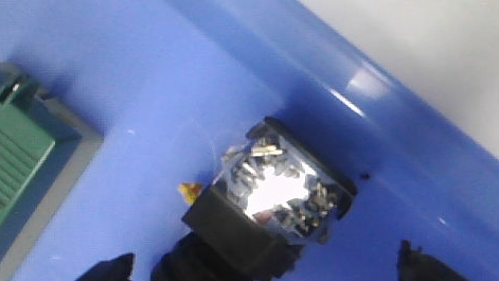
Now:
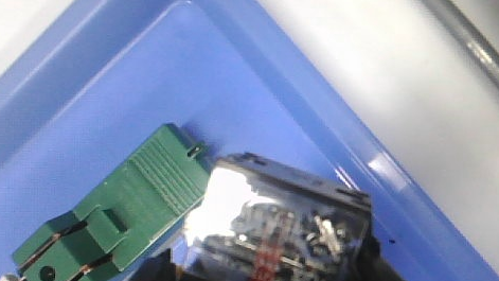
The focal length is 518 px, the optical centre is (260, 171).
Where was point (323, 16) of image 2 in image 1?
out of view
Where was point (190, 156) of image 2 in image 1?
[3, 101]
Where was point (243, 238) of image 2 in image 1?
moved
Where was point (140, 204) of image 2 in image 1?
out of view
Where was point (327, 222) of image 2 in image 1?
moved
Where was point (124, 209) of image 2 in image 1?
out of view
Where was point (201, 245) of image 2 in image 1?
moved
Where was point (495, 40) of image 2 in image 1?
out of view
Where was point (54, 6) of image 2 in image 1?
out of view
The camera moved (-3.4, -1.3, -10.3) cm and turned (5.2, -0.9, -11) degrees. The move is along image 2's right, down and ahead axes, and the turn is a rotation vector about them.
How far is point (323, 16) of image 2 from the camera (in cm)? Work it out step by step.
Match in image 1: out of view, so can't triangulate
Depth by eye: about 27.8 cm
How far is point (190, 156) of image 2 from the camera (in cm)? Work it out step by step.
Match in image 1: (3, 101)
Lens distortion: small
With the camera's turn undone = (3, 101) rotated by (-5.2, 0.9, 11) degrees = (29, 103)
Disparity in x = 29 - 190 = -161 px
Pixels from centre = 29 - 260 = -231 px
Depth = (focal length * move right - pixels from centre * move ahead) / disparity = (518 * (-3.4) - (-231) * (-10.3)) / (-161) = (-1761.2 - 2379.3) / (-161) = -4140.5 / (-161) = 25.7 cm
